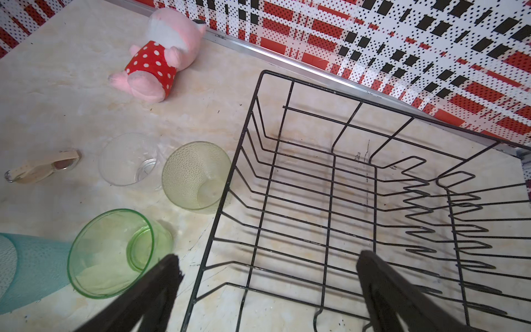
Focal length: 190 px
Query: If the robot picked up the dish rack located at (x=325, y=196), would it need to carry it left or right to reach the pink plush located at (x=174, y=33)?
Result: left
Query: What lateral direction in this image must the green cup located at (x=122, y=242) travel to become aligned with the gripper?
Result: right
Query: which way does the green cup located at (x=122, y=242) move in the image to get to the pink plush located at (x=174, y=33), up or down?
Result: up
